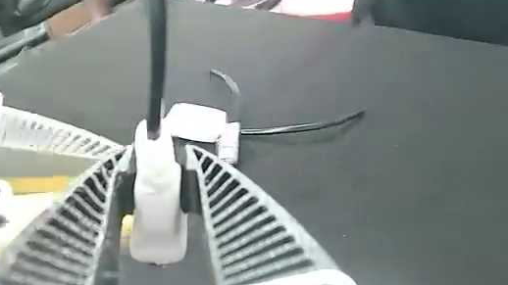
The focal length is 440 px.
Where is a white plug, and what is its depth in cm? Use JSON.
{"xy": [158, 242], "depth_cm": 12.5}
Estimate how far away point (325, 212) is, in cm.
30.4
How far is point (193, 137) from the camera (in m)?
0.395
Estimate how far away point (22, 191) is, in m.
0.151
